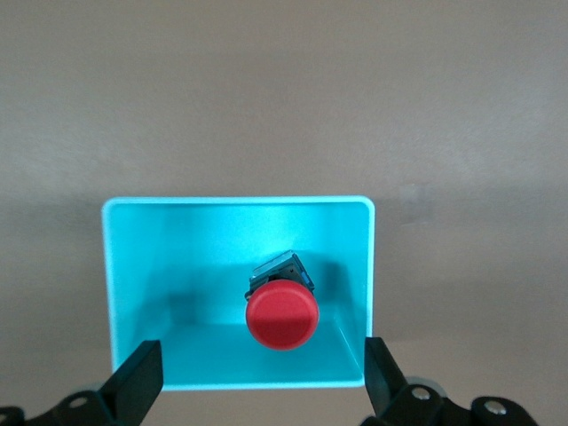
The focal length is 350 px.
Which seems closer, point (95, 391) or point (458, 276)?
point (95, 391)

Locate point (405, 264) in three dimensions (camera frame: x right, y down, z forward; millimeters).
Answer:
(89, 36, 259)

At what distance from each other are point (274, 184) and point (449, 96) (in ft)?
0.47

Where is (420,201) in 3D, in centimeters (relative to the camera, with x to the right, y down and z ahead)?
(9.9, -1.2, 25.5)

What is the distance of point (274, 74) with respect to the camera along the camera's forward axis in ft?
0.80

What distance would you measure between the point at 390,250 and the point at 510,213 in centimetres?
9.6

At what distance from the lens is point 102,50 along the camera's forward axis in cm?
23.7

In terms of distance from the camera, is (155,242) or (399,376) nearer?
(399,376)

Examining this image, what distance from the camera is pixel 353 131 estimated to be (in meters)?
0.25

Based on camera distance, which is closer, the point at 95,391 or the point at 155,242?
the point at 95,391

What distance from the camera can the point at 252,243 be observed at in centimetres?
25.5

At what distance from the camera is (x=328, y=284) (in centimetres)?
25.9

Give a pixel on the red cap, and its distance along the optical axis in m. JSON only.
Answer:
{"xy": [282, 317], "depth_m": 0.177}

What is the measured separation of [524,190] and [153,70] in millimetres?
285

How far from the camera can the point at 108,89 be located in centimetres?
24.0

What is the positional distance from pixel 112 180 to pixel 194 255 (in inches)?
3.15

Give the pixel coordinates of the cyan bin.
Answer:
[238,204]

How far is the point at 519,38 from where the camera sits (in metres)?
0.24

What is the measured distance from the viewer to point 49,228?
0.819 ft
